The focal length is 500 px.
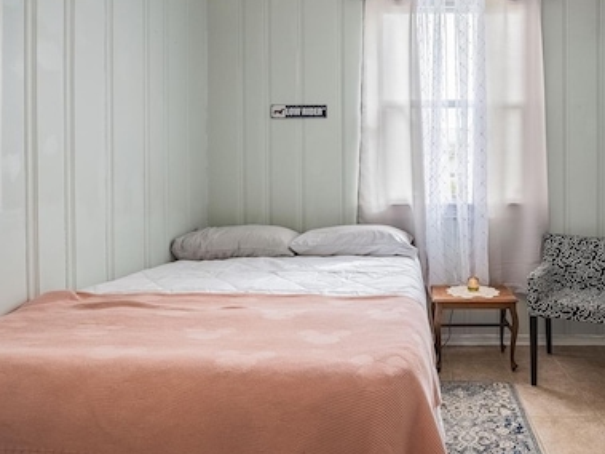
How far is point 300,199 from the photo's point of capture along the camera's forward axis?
3.76 meters

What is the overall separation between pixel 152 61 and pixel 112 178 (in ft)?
2.61

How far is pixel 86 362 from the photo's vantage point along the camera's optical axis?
4.46 feet

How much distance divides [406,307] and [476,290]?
1545mm

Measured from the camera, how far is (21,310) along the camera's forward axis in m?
2.02

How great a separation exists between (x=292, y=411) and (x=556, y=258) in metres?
2.61

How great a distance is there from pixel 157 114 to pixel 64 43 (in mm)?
841

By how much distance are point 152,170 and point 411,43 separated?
1.93 meters

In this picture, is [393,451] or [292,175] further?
[292,175]

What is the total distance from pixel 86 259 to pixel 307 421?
5.65 feet

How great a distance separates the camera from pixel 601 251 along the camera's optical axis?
3.00 m

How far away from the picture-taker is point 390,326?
1553mm

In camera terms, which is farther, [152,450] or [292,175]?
[292,175]

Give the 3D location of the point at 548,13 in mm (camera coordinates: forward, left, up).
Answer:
(3324, -1790, 1557)

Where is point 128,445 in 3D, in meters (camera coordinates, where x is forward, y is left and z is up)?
(1.24, 0.38, -0.48)

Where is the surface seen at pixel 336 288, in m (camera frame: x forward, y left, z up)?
(2.21, -0.16, -0.26)

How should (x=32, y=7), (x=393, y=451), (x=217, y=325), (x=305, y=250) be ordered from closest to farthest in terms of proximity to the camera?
(x=393, y=451) → (x=217, y=325) → (x=32, y=7) → (x=305, y=250)

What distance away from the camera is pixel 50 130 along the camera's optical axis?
2256 mm

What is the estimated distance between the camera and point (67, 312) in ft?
6.33

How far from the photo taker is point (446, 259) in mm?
3493

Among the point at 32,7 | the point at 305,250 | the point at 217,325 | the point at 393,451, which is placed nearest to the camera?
the point at 393,451

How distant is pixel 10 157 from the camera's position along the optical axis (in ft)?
6.78

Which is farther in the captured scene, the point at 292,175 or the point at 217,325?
the point at 292,175
